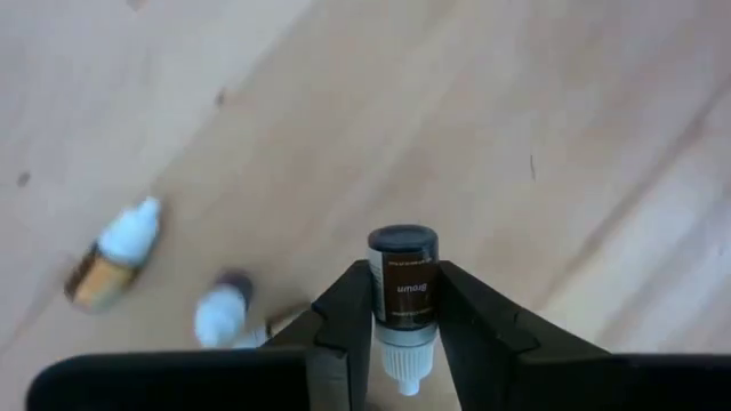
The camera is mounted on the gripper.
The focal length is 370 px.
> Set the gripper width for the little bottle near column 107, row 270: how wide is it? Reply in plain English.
I'd put it at 1.8 centimetres.
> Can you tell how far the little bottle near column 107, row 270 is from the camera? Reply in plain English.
The camera is 13.8 centimetres from the little bottle near column 107, row 270.
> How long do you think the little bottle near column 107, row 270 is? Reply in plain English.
Estimated 4.7 centimetres.
